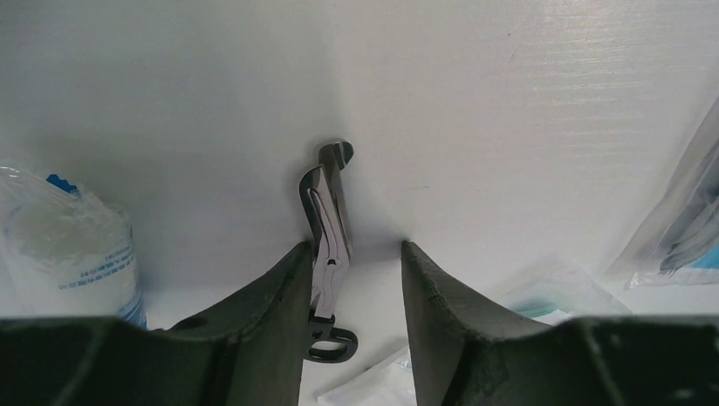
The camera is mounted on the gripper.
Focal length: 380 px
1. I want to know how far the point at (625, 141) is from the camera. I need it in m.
Approximately 0.115 metres
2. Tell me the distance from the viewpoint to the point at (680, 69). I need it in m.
Approximately 0.099 metres
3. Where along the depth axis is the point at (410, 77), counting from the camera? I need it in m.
Approximately 0.101 metres
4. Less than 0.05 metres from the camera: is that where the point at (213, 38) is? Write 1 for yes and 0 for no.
0
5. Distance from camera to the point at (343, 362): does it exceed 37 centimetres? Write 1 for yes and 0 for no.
0
